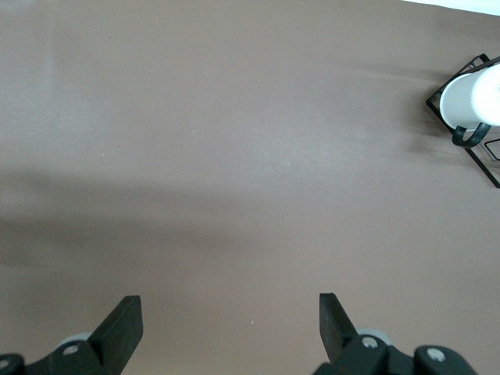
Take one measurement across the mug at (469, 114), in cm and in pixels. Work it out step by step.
True span ≈ 11.4 cm
Edges: (469, 73), (469, 147)
Span in the image = 147 − 73 = 74 px
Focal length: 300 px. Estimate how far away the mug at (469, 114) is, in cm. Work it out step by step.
Distance = focal length × true span / span in the image = 300 × 11.4 / 74 = 46.2 cm
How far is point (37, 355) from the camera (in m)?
0.62
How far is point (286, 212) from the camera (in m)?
0.59
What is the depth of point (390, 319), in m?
0.60
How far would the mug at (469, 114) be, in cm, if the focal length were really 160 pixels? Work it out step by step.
Distance = focal length × true span / span in the image = 160 × 11.4 / 74 = 24.6 cm
